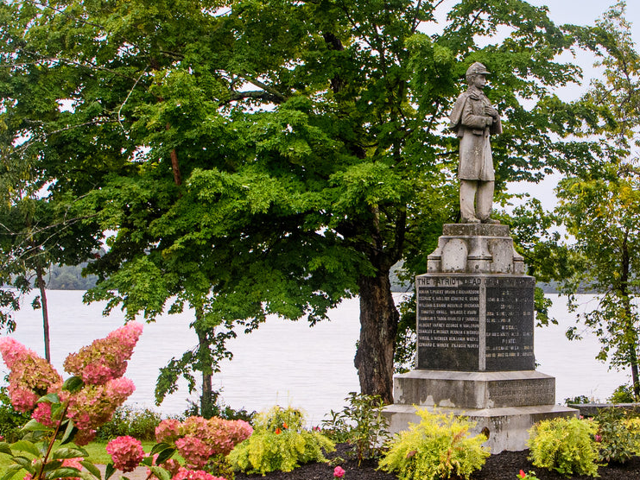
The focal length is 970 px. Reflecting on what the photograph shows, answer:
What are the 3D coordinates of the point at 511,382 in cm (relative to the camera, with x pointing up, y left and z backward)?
(-168, -226, -1170)

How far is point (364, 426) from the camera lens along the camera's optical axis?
11189 millimetres

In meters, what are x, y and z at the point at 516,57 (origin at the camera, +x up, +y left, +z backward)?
(3.04, -3.27, -16.29)

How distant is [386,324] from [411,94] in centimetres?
490

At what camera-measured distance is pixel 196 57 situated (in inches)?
670

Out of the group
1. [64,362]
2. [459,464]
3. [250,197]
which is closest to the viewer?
[64,362]

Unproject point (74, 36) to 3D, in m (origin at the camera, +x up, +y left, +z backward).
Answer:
(3.70, 4.46, -17.39)

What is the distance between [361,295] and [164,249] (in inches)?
176

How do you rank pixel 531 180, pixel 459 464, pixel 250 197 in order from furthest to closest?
pixel 531 180
pixel 250 197
pixel 459 464

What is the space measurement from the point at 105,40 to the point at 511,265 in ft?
30.9

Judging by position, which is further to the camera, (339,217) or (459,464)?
(339,217)

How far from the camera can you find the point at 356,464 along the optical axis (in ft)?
36.6

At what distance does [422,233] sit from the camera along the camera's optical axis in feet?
60.8

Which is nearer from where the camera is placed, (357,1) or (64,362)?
(64,362)

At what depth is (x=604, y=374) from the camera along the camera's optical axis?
137 feet

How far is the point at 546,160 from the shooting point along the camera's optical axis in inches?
729

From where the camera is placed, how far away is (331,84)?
63.0ft

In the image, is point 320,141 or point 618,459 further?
point 320,141

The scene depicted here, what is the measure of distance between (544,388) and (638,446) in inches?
52.8

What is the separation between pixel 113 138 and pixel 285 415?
8540 millimetres

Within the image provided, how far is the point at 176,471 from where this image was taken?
8.77 ft

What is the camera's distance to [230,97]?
18.0 metres

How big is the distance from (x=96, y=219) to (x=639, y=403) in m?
10.2
